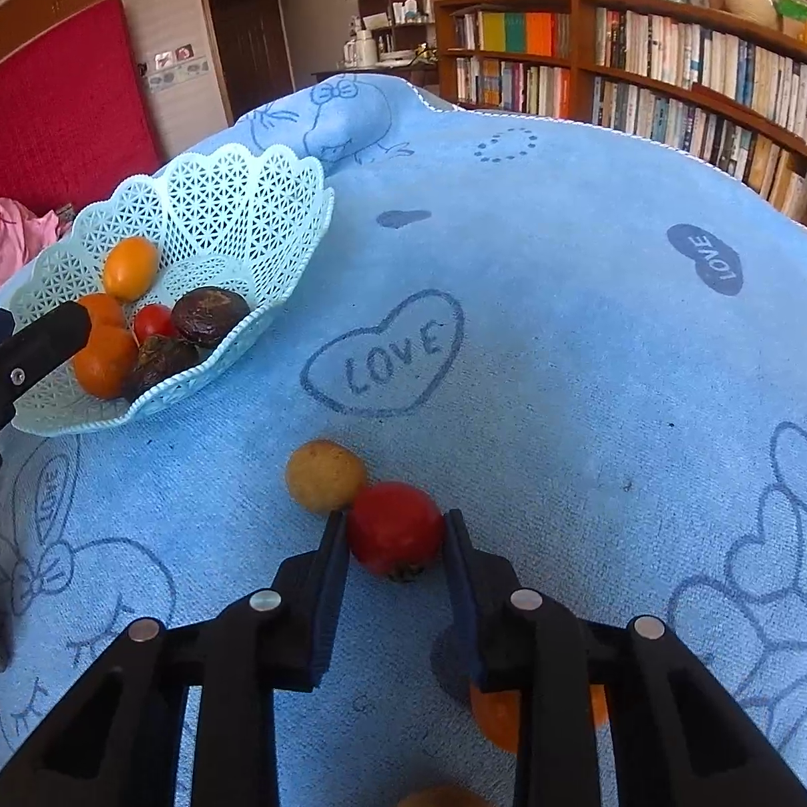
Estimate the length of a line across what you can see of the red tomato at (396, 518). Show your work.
Physical size ≈ 2.8 cm
Opposite edges: (386, 575), (403, 483)
Size in pixels = √((403 - 386)² + (575 - 483)²) = 94 px
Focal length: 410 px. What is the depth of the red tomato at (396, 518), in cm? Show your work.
Depth = focal length · physical size / size in pixels = 410 · 2.8 / 94 = 12.2 cm
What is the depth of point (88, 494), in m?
0.153
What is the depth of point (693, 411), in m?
0.144
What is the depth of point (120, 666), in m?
0.050
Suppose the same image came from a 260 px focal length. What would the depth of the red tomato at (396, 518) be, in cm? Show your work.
Depth = focal length · physical size / size in pixels = 260 · 2.8 / 94 = 7.7 cm
